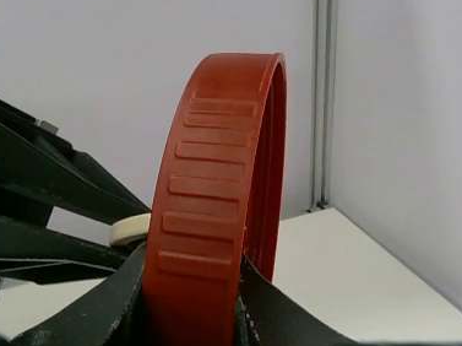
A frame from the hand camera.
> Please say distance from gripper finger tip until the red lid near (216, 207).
53 millimetres
